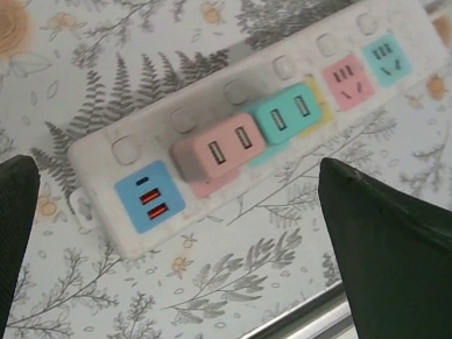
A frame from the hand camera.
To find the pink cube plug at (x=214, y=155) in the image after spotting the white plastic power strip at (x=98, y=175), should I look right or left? right
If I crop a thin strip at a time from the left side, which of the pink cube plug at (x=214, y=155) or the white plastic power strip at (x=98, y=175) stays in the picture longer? the pink cube plug
